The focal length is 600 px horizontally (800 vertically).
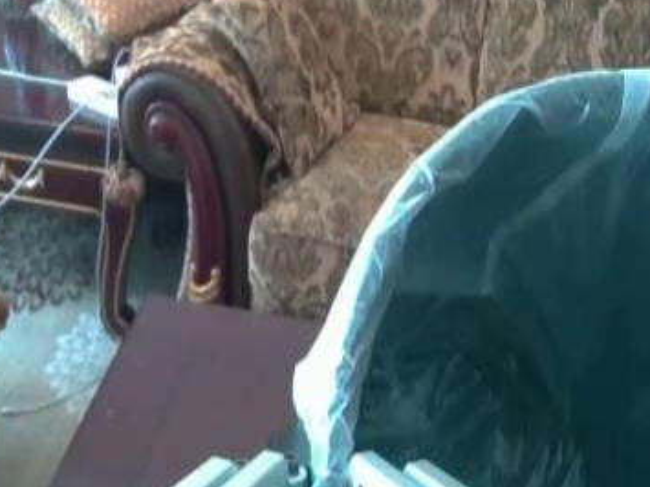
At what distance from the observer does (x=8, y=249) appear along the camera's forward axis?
184.1 centimetres

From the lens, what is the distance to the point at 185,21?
57.88 inches

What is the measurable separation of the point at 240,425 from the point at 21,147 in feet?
3.44

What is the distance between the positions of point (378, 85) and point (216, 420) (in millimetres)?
1147

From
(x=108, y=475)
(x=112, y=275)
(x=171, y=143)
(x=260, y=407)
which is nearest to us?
(x=108, y=475)

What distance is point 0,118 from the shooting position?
1.47m

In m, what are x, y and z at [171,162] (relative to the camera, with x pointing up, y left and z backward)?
(0.141, 0.356, -1.356)

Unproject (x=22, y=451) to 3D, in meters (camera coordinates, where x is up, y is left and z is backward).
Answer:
(-0.378, 0.731, -1.382)

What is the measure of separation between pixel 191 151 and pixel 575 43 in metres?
1.10

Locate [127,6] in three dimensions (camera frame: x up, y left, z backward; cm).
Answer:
(49.7, 55.3, -162.7)

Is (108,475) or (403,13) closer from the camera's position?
(108,475)

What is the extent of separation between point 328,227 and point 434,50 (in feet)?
2.10

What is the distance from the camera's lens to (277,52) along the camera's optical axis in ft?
4.68

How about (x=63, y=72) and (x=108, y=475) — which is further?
(x=63, y=72)

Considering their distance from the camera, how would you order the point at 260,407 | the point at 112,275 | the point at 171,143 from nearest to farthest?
the point at 260,407 → the point at 171,143 → the point at 112,275

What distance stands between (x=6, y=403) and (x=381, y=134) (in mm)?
1130

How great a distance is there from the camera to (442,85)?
1758mm

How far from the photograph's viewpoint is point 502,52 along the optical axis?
5.709 ft

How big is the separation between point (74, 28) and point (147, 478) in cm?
131.7

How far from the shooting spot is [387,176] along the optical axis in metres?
1.46

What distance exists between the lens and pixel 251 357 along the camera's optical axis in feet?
2.95

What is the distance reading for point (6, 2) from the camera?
1.96m

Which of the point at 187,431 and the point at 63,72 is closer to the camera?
the point at 187,431
